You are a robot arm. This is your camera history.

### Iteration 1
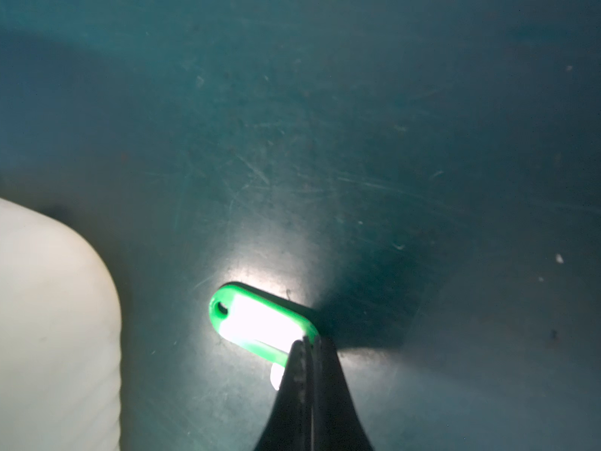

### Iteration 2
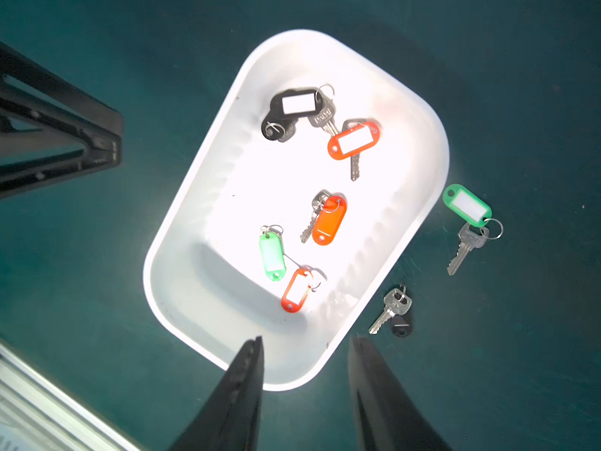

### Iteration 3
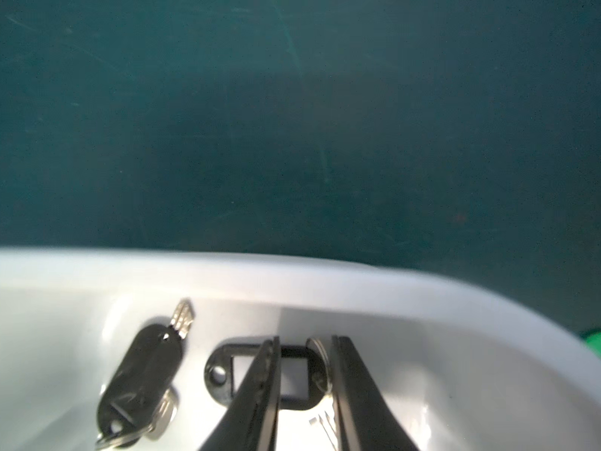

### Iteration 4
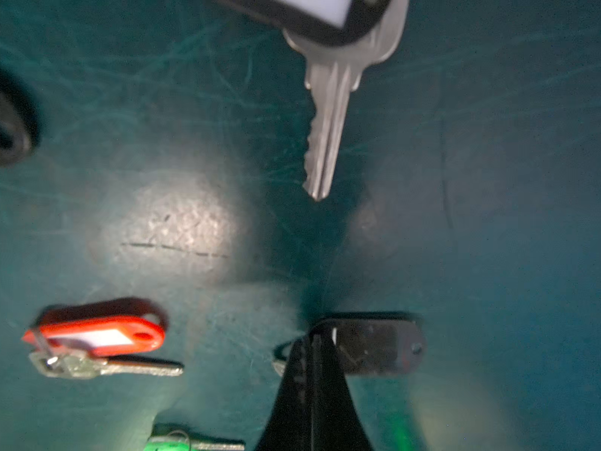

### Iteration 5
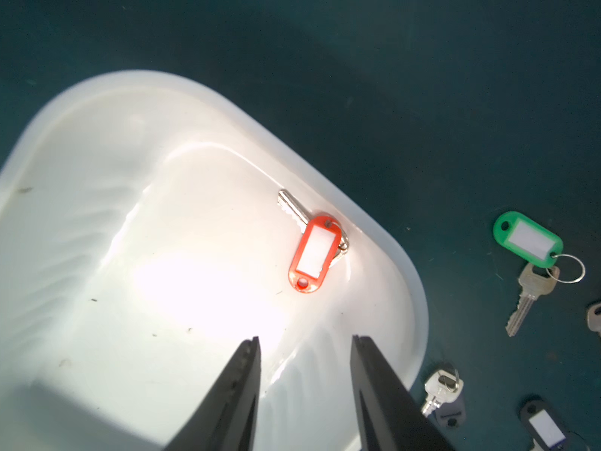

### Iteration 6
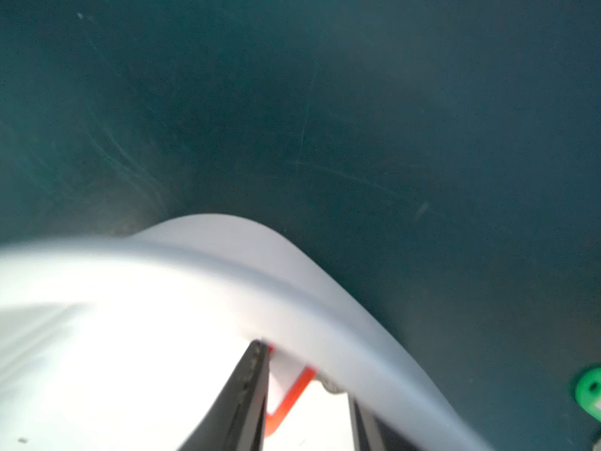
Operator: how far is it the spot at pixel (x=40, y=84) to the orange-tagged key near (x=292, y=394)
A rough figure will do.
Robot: ~13 cm
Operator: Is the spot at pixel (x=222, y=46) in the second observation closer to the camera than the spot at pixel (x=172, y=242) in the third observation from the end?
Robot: no
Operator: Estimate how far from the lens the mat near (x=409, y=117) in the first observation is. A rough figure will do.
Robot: ~8 cm
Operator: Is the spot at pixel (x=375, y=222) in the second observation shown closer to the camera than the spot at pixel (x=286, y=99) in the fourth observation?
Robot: no
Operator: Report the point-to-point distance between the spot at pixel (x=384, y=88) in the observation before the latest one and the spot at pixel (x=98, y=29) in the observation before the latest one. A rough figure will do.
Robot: ~16 cm
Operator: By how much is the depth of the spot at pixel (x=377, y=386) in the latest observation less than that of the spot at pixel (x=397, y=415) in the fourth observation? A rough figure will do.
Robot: 7 cm
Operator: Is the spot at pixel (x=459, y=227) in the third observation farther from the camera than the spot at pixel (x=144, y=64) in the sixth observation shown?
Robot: yes
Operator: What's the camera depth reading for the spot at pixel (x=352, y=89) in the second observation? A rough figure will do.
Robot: ~22 cm
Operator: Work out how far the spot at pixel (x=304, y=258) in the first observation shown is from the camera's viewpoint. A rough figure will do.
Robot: ~9 cm
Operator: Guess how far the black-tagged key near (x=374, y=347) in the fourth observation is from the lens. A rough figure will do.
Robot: ~11 cm
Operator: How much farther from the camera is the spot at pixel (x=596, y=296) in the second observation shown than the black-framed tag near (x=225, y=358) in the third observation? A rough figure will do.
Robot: 14 cm
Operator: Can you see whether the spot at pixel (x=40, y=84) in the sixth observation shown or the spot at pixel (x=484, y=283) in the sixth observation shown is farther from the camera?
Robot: the spot at pixel (x=484, y=283) in the sixth observation shown
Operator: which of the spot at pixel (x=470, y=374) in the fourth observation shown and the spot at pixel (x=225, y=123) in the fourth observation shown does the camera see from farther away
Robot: the spot at pixel (x=470, y=374) in the fourth observation shown
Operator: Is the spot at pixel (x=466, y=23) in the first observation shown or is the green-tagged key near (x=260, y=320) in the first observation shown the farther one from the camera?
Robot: the green-tagged key near (x=260, y=320) in the first observation shown
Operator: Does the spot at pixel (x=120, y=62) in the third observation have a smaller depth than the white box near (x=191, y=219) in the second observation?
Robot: yes
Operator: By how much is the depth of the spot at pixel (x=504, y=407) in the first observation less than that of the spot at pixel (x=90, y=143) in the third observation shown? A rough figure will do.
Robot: 3 cm
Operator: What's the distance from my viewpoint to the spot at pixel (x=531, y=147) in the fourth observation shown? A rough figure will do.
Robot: ~7 cm
